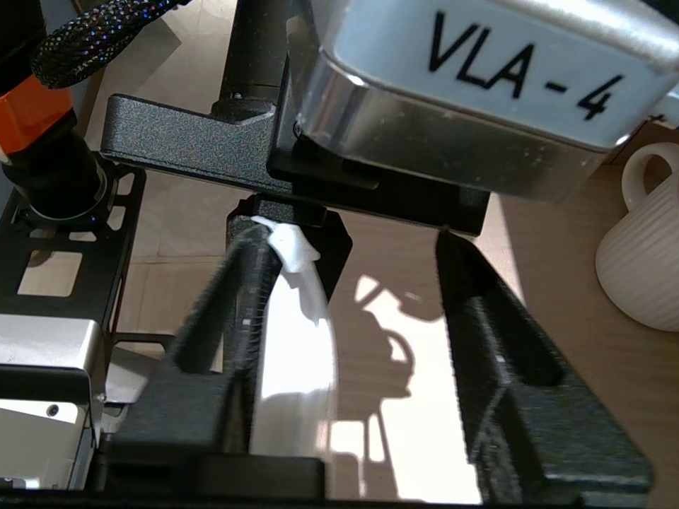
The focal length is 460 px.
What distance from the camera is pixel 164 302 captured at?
4.174 feet

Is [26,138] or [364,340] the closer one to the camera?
[364,340]

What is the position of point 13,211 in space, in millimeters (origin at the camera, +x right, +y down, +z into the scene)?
(-406, -54, 540)

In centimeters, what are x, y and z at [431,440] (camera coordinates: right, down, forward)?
(6.0, 12.4, 30.5)

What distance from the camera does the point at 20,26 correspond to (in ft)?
1.103

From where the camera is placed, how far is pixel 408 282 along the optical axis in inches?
14.25

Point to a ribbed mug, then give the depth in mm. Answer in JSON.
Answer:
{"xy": [674, 247], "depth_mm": 294}

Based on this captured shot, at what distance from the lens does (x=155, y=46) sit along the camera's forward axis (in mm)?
1953

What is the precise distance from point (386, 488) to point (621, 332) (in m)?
0.209

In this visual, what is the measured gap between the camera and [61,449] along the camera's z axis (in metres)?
0.409

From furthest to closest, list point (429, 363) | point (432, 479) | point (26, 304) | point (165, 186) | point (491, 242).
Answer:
point (165, 186)
point (26, 304)
point (491, 242)
point (429, 363)
point (432, 479)

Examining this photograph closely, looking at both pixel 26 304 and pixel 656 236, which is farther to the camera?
pixel 26 304

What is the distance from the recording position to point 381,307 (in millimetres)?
351

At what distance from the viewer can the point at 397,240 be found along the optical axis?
14.99 inches

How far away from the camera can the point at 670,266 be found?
0.990 ft

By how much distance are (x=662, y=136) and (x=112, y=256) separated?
559 mm

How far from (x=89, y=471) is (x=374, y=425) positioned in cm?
37.5

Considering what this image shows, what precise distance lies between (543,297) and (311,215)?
0.267 metres
